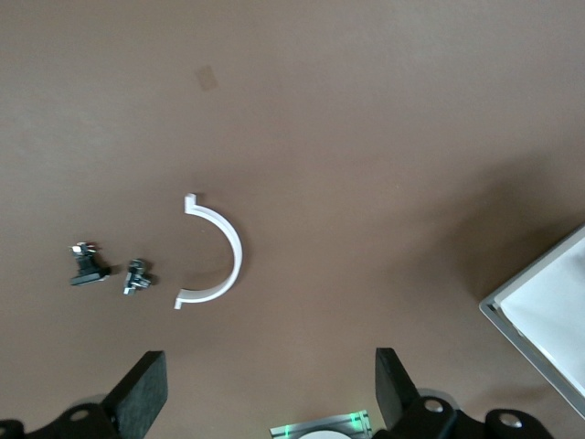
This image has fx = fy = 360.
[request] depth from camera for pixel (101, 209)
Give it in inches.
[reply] 21.4 in
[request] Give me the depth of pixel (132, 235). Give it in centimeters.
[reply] 55.8 cm
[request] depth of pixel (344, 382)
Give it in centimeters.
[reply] 65.5 cm
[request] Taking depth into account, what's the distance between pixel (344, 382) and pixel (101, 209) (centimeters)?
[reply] 51.5 cm
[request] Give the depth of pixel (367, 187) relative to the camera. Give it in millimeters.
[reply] 534 mm
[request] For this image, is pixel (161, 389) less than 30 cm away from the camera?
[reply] yep
